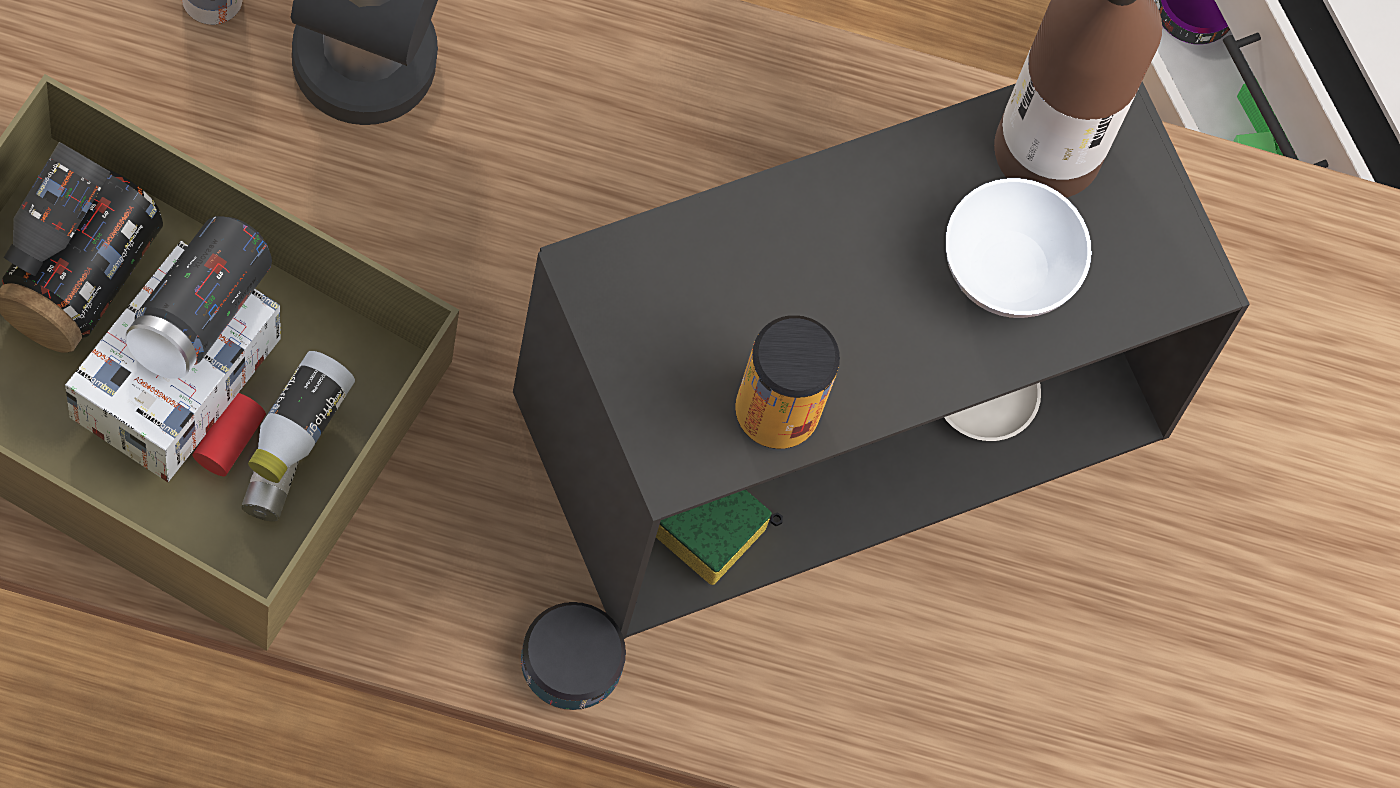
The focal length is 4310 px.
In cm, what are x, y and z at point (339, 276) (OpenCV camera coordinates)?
(-30.2, -9.8, 360.9)

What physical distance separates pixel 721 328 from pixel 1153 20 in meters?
0.421

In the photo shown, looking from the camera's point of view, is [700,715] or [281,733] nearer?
[700,715]

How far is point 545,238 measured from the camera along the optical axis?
3.705 meters

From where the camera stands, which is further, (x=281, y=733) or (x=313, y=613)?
(x=281, y=733)

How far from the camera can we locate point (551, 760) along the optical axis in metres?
4.478

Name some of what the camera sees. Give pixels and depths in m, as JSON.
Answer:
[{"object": "cylinder", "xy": [229, 435], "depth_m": 3.574}, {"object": "bottle", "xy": [54, 207], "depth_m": 3.518}]

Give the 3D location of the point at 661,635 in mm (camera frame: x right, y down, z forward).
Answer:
(-32, 201, 3590)

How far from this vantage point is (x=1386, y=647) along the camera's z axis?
365.4cm

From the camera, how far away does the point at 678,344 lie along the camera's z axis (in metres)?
3.348

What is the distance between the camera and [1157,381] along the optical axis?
365.9 cm

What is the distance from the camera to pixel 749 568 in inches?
142.21

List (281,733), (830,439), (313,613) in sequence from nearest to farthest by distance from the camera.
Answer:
1. (830,439)
2. (313,613)
3. (281,733)

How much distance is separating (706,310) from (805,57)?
0.497 meters

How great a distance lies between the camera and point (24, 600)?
4.479m

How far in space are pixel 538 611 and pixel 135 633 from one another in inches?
39.49

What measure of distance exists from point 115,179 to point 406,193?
263 mm

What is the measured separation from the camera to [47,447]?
3.589m
